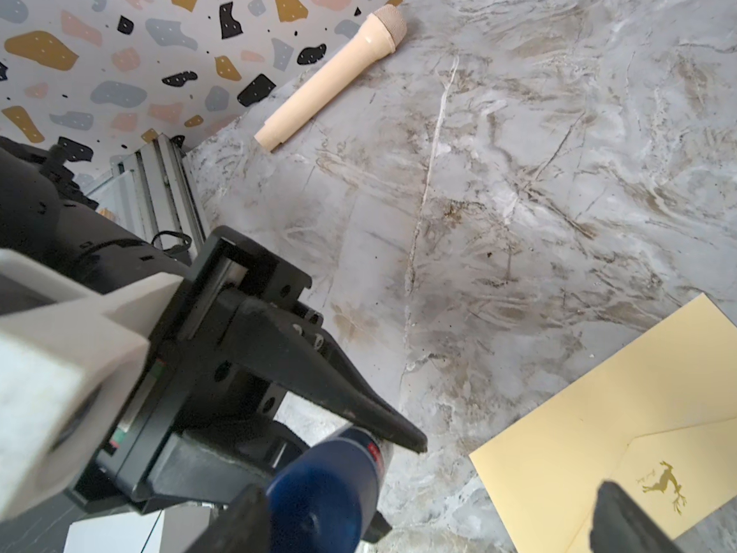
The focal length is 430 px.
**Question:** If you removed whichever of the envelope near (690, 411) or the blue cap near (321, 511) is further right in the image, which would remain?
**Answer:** the blue cap

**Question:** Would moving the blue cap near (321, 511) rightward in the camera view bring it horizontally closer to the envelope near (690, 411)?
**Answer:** yes

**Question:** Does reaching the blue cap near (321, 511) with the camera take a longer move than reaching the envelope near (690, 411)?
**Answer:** no

